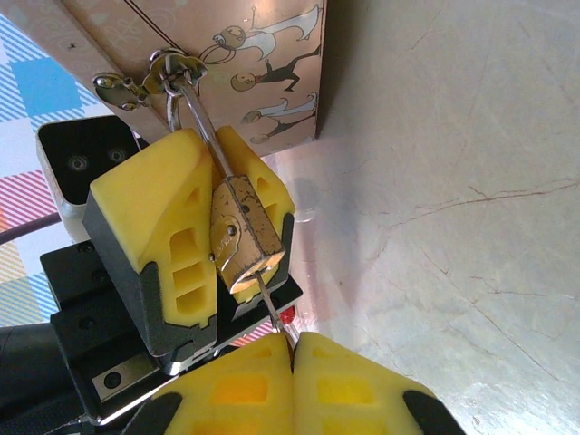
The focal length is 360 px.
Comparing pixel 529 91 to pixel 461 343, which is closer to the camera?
pixel 529 91

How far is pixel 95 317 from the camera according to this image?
0.14m

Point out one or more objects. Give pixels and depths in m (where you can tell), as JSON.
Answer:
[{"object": "padlock", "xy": [243, 243], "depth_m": 0.097}, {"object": "key", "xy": [275, 313]}]

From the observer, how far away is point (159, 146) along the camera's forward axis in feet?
0.33

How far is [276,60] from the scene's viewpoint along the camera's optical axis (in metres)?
0.14

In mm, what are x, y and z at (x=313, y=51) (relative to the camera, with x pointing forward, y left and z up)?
(144, -11, 68)

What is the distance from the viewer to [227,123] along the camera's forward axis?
0.560 ft

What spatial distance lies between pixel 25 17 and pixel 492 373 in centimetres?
16.9

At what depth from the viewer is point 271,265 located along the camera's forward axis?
0.10 meters

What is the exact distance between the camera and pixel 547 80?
0.248 ft

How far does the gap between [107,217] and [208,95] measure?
67mm

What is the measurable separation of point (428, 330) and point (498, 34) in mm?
117

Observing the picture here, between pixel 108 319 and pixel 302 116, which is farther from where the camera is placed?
pixel 302 116

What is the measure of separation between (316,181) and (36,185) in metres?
0.58

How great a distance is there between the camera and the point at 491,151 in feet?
0.31

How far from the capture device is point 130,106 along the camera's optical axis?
12.3 cm

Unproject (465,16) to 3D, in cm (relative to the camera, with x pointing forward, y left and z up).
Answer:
(9.2, -4.7, 5.3)

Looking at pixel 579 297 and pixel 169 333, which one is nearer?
pixel 579 297
